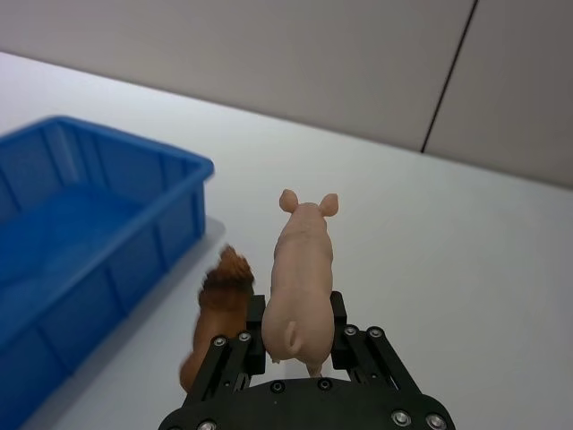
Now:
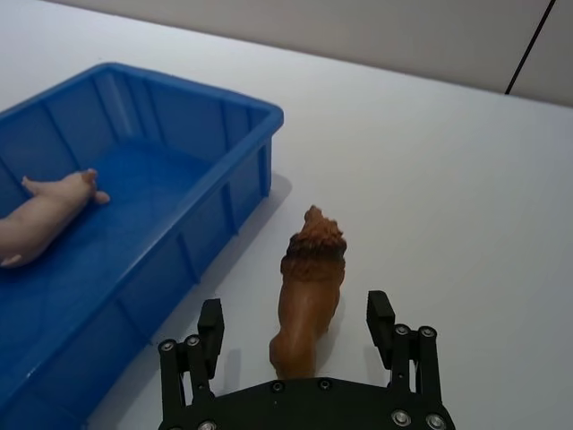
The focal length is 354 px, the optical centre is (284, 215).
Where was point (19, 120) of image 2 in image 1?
out of view
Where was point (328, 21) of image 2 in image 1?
[268, 86]
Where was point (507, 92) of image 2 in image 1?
[422, 151]
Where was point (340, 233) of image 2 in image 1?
[247, 268]
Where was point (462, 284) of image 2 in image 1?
[368, 315]
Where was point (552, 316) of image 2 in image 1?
[440, 341]
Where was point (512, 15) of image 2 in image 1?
[416, 91]
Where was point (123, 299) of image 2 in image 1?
[46, 328]
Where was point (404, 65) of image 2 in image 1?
[335, 126]
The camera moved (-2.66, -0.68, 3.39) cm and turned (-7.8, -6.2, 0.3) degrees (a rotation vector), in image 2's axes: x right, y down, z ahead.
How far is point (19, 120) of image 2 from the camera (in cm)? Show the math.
In image 1: out of view, so can't triangulate
Estimated depth ~ 24.9 cm
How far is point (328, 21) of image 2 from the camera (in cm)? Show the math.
In image 1: (268, 86)
Lens distortion: small
Without the rotation = (268, 86) rotated by (7.8, 6.2, -0.3) degrees = (306, 28)
Shift in x = 306 - 328 = -22 px
Pixels from centre = 306 - 284 = 22 px
Depth = (focal length * move right - pixels from centre * move ahead) / shift = (354 * (-2.66) - 22 * 3.39) / (-22) = (-941.64 - 74.58) / (-22) = -1016.22 / (-22) = 46.2 cm
